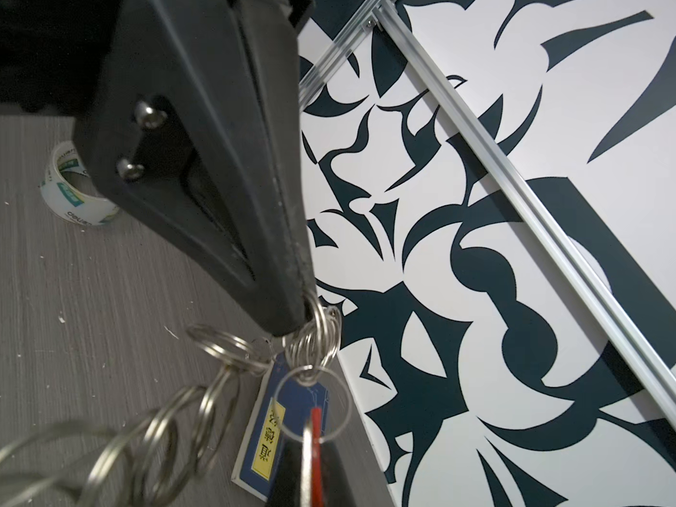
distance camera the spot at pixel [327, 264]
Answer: Maybe 727 mm.
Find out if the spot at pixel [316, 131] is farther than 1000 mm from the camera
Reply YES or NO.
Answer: NO.
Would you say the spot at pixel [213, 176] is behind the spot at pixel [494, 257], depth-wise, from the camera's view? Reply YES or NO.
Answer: NO.
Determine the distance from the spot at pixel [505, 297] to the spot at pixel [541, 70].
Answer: About 328 mm apart.
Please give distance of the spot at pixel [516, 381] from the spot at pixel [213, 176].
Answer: Roughly 566 mm in a straight line.
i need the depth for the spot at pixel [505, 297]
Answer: Approximately 535 mm.
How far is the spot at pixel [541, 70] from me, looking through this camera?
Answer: The spot at pixel [541, 70] sits about 535 mm away.
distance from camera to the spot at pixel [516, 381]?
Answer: Close to 512 mm.
